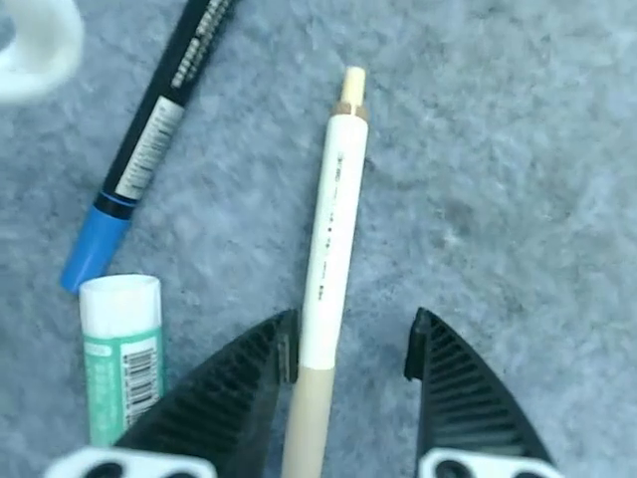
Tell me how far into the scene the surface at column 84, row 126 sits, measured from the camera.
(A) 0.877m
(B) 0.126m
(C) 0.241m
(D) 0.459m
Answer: (B) 0.126m
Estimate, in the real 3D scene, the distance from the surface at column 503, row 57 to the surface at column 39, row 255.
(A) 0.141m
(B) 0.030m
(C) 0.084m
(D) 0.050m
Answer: (A) 0.141m
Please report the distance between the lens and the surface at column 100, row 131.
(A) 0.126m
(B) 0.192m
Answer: (A) 0.126m
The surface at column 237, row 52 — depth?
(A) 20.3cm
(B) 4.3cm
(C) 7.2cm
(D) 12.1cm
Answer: (D) 12.1cm
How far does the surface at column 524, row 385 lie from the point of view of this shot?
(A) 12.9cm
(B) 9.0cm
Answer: (A) 12.9cm
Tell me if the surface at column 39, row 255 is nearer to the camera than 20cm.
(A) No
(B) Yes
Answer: (B) Yes
